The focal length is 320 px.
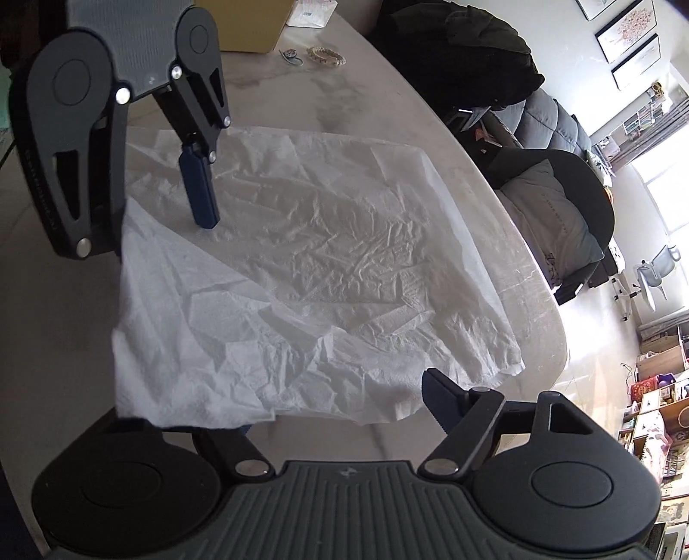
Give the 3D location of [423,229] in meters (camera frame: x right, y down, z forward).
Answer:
(0.078, -0.071, 0.317)

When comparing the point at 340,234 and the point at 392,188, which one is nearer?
the point at 340,234

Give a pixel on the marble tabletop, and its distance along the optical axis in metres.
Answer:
(353, 103), 0.374 metres

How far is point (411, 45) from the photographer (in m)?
0.893

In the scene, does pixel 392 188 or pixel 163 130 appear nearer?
pixel 163 130

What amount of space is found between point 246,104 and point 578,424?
365 millimetres

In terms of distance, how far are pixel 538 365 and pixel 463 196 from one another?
9.32 inches

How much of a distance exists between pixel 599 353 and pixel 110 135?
3429 millimetres

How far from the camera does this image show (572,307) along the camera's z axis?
2307mm

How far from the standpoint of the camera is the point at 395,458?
20.7 cm

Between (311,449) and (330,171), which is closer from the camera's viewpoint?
(311,449)

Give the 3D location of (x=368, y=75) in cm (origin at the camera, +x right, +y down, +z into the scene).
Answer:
(3.7, -37.1, 44.0)

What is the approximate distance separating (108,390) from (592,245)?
1162 millimetres

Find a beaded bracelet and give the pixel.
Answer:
(325,56)

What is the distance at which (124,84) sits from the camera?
3.58 inches

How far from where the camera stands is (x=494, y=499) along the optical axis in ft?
0.145

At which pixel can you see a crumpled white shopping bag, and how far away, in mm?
[327, 267], 242 mm

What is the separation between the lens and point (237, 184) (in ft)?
0.775

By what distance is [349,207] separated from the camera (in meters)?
0.279

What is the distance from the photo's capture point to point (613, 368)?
2.464 meters

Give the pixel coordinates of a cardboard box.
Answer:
(249, 26)
